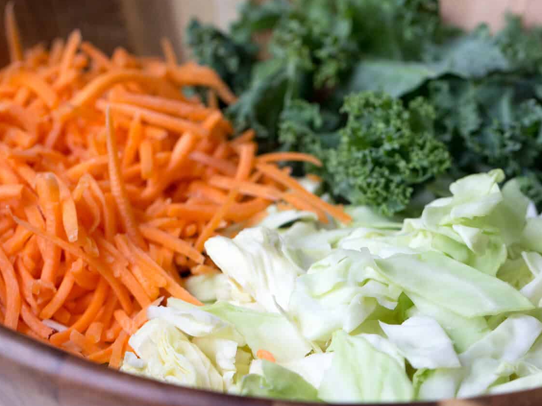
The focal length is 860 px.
What distance is there between the shredded carrot at x=5, y=271 and the curly kale at x=384, y=152?
Answer: The distance is about 15.0cm.
Work out how far the shredded carrot at x=5, y=271 is from the camera's viewpoint.
Answer: 30.3cm from the camera.
Planning a pinch grasp on the curly kale at x=384, y=152: how wide is it?
Answer: About 5.0cm, judging by the image.
